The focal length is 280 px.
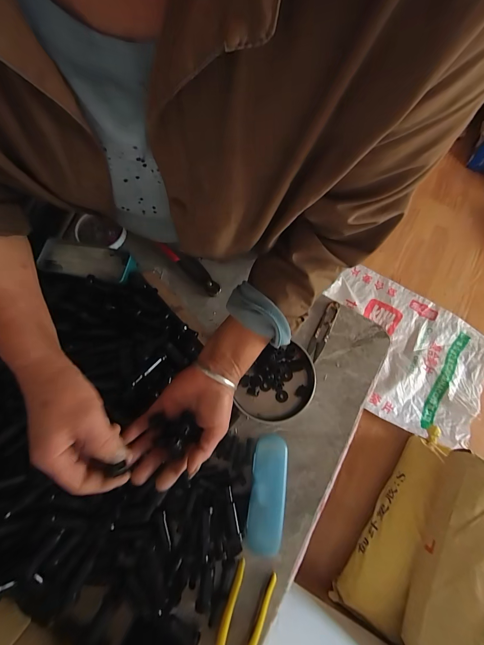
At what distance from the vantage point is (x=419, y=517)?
97.3 centimetres

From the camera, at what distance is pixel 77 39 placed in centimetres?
14.8

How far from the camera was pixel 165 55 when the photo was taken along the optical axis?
0.443 ft

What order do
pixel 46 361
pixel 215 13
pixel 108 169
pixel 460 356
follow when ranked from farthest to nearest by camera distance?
pixel 460 356
pixel 46 361
pixel 108 169
pixel 215 13

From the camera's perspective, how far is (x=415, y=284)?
4.838ft

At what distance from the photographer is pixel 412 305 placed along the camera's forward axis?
1.441 meters

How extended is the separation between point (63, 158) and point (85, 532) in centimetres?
45.0

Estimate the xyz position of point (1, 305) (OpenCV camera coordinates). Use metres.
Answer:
(-0.217, -0.015, 0.254)

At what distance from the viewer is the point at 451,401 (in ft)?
4.309

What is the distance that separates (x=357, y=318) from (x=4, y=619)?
64.6 cm

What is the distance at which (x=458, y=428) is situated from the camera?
125.6 cm

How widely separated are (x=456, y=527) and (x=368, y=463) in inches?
13.68

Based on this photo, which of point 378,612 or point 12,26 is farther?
point 378,612

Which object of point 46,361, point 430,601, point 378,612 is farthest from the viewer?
point 378,612

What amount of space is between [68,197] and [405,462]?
1373 millimetres

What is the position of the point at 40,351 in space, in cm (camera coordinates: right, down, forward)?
(-18.1, 2.6, 25.3)

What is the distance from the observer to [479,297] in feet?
4.974

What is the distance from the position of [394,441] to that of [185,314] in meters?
1.160

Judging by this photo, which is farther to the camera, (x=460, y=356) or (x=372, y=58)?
(x=460, y=356)

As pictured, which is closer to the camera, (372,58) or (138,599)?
(372,58)

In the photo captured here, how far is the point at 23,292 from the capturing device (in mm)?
275

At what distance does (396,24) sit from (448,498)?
49.29 inches

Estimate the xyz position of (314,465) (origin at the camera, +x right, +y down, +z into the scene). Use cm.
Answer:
(11.4, 22.4, 44.1)
